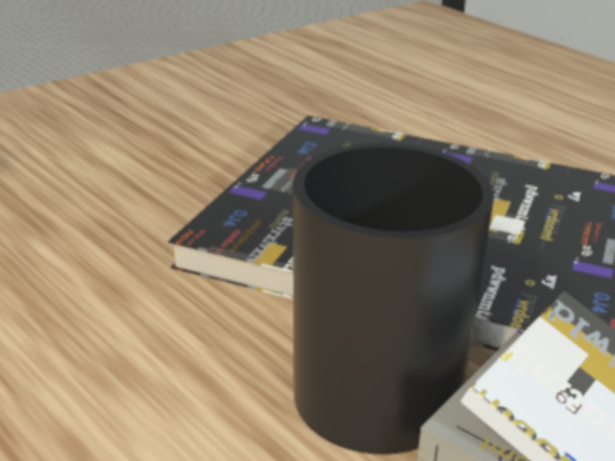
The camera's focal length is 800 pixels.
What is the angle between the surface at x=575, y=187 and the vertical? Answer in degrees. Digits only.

90

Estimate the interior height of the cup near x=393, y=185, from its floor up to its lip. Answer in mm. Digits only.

85

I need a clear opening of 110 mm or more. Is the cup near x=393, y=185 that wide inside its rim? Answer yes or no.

no

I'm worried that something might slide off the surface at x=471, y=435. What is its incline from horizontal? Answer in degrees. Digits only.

0

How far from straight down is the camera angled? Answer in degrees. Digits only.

59

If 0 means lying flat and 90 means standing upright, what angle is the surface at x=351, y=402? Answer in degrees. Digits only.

90

